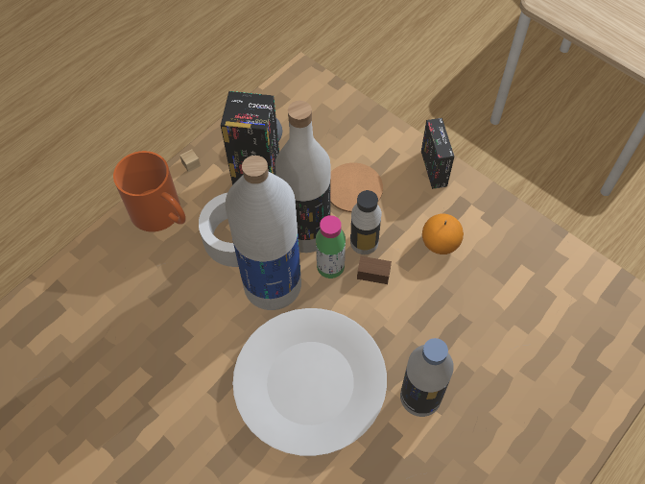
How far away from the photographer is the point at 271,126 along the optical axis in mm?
1116

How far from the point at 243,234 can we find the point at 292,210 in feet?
0.224

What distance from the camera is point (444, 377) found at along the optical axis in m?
0.956

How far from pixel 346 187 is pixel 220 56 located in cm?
128.3

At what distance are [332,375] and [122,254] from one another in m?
0.381

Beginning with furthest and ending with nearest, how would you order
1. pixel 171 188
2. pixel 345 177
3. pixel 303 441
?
pixel 345 177, pixel 171 188, pixel 303 441

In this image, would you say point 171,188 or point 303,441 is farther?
point 171,188

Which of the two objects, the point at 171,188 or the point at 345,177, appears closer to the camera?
the point at 171,188

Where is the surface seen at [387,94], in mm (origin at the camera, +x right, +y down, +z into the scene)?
(195, -445, 2305)

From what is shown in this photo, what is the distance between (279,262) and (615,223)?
135.8 centimetres

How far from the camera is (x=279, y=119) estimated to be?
4.358ft

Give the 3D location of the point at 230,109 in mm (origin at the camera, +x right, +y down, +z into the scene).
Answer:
(-130, -188, 1096)

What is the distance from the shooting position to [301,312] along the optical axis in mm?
1126

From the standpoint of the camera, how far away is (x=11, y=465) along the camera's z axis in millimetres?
1043

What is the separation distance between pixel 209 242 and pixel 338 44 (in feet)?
4.640

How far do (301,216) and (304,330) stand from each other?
0.168 m

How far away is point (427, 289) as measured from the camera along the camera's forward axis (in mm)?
1164

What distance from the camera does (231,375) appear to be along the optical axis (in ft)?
3.613

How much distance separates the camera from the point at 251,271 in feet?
3.441

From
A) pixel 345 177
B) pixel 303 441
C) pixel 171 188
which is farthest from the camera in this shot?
pixel 345 177

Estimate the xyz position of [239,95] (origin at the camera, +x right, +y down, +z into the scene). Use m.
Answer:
(-0.120, -0.211, 1.109)

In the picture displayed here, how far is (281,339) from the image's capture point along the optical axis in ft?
3.665
